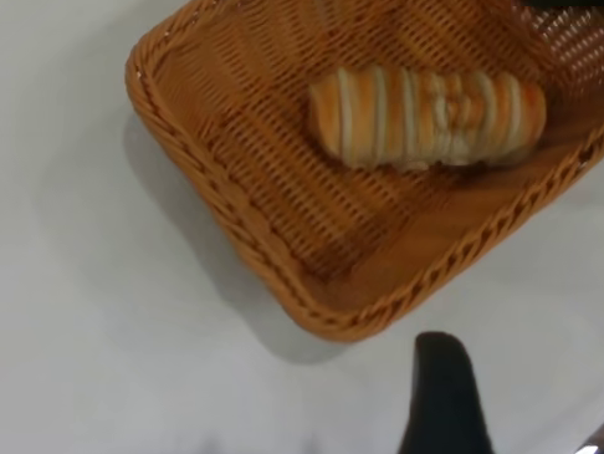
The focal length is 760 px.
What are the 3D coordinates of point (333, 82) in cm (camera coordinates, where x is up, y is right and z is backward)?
(8.7, 1.9, -45.6)

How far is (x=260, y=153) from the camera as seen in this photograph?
0.47 m

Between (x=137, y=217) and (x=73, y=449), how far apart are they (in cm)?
13.7

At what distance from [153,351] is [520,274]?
0.23 meters

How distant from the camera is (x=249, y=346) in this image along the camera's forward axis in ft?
1.50

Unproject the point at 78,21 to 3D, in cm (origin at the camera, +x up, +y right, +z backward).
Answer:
(13.3, -14.4, -49.9)

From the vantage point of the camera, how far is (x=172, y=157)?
384 millimetres

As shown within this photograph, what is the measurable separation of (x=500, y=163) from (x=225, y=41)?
18.6 centimetres

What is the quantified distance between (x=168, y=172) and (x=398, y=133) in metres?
0.15

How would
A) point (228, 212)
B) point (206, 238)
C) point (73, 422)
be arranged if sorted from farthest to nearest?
1. point (206, 238)
2. point (73, 422)
3. point (228, 212)

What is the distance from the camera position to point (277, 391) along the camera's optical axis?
45.1 cm

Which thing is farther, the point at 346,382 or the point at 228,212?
the point at 346,382

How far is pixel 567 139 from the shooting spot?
45.5 centimetres

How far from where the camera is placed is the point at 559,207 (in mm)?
507

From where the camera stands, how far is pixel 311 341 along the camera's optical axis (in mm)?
462

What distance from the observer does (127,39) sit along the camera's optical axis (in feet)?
1.64

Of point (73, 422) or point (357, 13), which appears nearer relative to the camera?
point (73, 422)

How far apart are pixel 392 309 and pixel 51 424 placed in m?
0.20

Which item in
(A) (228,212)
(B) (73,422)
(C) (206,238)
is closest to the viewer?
(A) (228,212)

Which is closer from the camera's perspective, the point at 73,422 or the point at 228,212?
the point at 228,212

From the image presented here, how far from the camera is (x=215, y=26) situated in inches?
16.73

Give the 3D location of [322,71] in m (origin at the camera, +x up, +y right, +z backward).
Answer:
(0.102, 0.013, -0.496)

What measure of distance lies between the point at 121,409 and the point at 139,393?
0.043 feet
